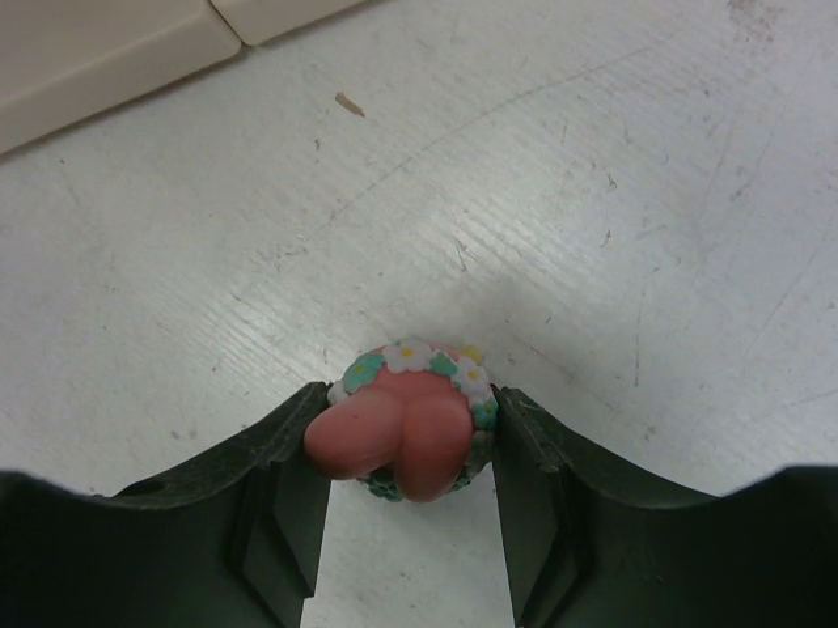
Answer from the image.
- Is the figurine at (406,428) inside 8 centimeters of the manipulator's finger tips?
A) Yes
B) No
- A)
